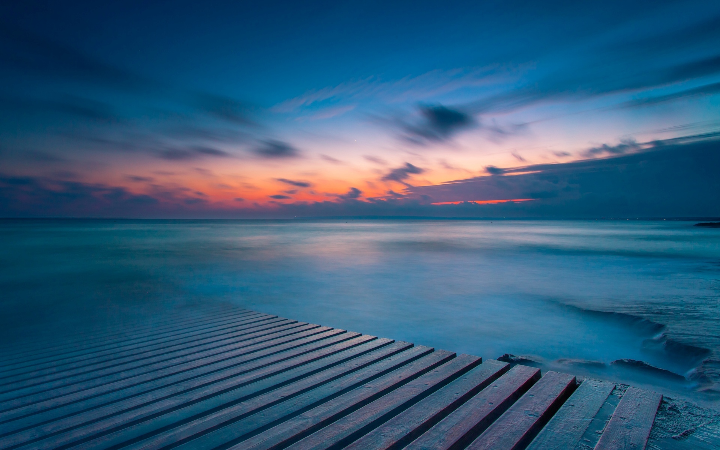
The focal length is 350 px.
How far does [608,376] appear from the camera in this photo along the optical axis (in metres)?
5.45

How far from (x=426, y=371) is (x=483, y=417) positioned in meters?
1.02

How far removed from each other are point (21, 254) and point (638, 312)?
36475 mm

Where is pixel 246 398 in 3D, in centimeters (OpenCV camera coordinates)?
(-102, 157, 318)

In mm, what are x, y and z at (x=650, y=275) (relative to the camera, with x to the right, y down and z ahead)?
(12254, 2109, 14828)

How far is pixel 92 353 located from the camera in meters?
4.70

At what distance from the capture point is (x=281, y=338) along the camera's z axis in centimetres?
516

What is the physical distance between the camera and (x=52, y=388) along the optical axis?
11.7 feet

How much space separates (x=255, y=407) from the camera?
2959 millimetres

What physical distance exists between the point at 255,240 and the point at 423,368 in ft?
127

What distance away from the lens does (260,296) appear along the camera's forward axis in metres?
11.9

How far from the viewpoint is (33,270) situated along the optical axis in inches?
707

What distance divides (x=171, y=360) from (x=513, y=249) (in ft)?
90.5

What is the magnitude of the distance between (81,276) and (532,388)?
62.3ft

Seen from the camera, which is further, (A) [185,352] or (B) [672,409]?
(A) [185,352]

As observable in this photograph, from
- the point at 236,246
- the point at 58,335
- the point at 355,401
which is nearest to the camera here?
the point at 355,401

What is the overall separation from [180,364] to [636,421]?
446cm

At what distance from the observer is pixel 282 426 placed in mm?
2602

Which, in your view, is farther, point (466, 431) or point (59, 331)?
point (59, 331)

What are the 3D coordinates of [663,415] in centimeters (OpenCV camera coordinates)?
(276, 174, 320)

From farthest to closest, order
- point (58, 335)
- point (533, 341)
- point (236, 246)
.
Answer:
point (236, 246) → point (533, 341) → point (58, 335)

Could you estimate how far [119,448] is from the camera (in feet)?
8.21

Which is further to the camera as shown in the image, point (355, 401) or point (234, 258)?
point (234, 258)
